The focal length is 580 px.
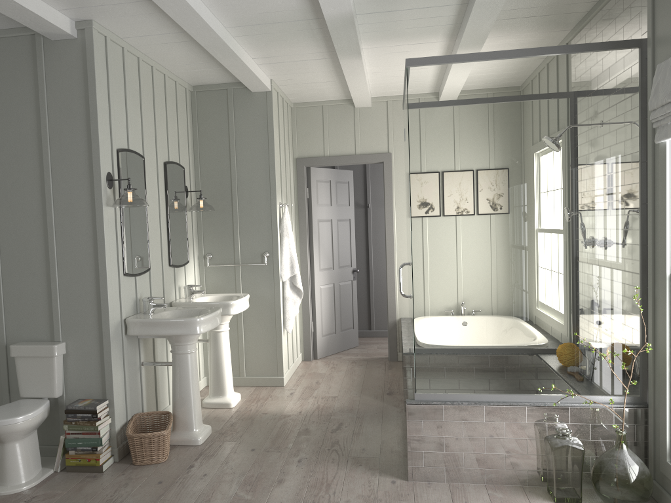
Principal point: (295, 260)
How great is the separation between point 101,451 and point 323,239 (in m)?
3.52

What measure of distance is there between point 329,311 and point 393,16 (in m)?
3.54

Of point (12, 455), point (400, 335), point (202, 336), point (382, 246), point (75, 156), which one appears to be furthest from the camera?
point (382, 246)

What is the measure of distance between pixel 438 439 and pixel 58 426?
2.41m

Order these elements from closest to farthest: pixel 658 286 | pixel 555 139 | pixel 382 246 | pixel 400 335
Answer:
pixel 658 286, pixel 555 139, pixel 400 335, pixel 382 246

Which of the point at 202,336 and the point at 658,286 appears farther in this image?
the point at 202,336

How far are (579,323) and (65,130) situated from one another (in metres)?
3.23

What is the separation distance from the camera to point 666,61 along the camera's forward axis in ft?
8.83

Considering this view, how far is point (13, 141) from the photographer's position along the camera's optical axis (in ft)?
12.2

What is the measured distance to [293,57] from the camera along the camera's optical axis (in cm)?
452

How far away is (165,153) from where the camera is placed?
15.3 ft

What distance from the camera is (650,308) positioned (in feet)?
9.71

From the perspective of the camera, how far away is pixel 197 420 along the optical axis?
13.2 ft

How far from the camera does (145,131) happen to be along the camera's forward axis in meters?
4.26

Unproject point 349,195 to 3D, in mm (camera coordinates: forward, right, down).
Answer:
(6798, 642, -764)

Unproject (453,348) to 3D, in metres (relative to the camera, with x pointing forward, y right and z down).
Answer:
(3.23, 0.88, 0.49)

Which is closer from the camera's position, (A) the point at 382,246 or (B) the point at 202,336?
(B) the point at 202,336

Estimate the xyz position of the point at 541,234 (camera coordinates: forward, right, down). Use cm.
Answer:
(312, 133, -14)

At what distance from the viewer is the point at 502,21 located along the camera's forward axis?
12.7 ft

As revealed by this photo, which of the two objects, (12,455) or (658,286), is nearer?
(658,286)

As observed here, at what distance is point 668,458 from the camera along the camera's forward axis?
111 inches

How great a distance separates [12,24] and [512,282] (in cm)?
335

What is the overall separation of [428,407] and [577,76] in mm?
1943
